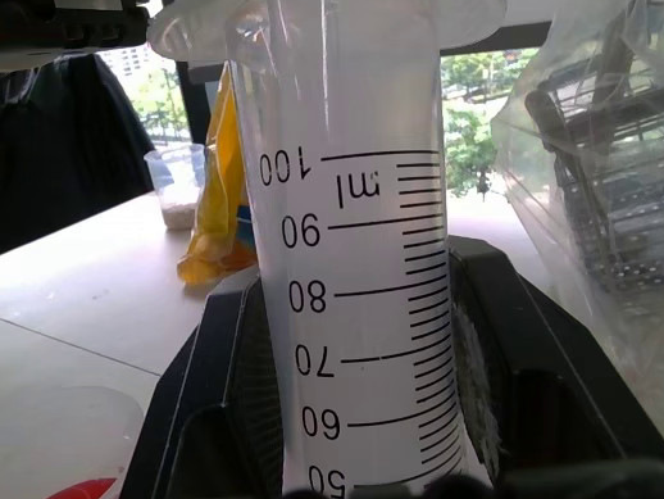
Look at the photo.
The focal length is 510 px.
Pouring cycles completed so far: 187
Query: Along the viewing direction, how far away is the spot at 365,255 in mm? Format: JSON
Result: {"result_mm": 77}
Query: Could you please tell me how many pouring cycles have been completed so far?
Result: So far, 187 pouring cycles have been completed.
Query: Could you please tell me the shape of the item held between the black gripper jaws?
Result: Roughly cylindrical, slightly tapered
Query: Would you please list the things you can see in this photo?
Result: I can see a translucent measuring container, black gripper jaws, a yellow bag, a small clear cup, a clear plastic bag with dark items inside, a white table, dark fabric and greenery outside the windows.
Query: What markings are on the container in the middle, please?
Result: Black graduation lines and upside-down numbers
